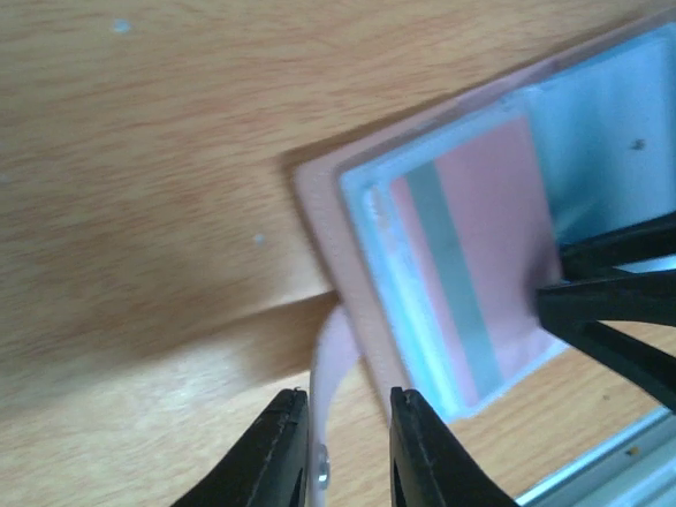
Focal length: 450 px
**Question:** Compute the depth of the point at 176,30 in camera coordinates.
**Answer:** Maybe 109 mm.

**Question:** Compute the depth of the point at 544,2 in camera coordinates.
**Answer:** It's about 147 mm away.

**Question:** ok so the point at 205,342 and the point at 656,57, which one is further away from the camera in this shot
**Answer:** Farther: the point at 656,57

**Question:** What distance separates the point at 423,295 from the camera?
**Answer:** 140 mm from the camera.

